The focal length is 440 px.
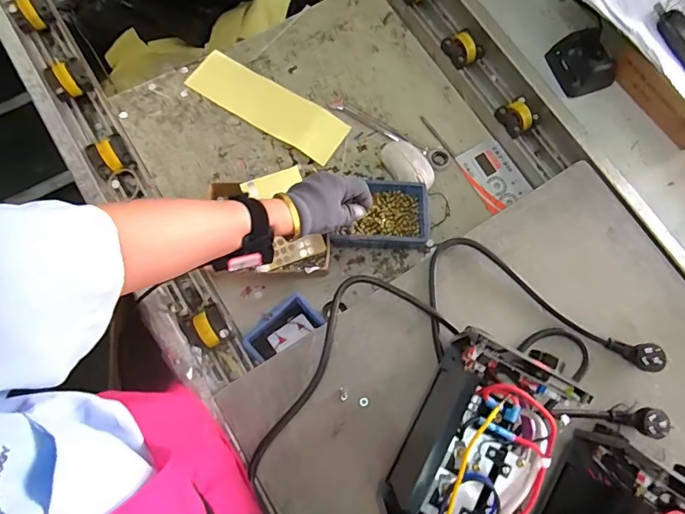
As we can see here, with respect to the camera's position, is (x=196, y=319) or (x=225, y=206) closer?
(x=225, y=206)

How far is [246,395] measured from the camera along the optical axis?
0.531m

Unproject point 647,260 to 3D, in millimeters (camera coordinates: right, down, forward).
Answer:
(414, 5, 571)

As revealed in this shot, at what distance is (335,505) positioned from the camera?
19.60 inches

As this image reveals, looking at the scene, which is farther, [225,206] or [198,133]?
[198,133]

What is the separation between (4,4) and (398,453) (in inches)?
33.07

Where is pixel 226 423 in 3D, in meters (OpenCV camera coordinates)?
(-0.132, 0.192, 0.519)

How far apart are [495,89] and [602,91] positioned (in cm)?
15.7

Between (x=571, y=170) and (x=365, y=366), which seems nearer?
(x=365, y=366)

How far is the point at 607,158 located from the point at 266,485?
2.048ft

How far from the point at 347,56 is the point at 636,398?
669mm

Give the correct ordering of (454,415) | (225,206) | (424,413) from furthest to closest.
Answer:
(424,413), (225,206), (454,415)

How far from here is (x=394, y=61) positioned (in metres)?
0.745

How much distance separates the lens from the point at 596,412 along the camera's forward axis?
517mm

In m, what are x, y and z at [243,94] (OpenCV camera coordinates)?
(-0.158, -0.264, 0.729)

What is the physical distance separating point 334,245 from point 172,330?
9.73 inches

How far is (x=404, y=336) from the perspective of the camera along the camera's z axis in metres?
0.550

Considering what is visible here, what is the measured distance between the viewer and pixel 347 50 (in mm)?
755

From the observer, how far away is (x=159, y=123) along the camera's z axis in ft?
2.328

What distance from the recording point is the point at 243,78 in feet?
2.414

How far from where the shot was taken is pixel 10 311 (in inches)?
9.90

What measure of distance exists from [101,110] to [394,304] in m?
0.517

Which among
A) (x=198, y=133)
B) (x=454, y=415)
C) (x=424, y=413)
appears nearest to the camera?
(x=454, y=415)
